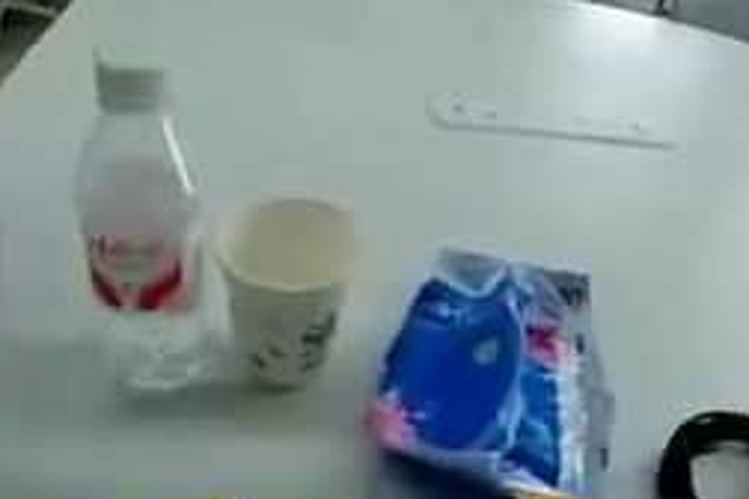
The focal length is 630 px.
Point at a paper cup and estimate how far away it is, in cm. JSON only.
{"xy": [283, 256], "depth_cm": 30.6}
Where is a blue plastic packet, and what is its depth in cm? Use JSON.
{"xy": [494, 399], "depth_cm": 29.9}
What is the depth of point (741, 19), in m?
1.497
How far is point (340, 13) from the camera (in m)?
0.848
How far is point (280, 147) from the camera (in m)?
0.522
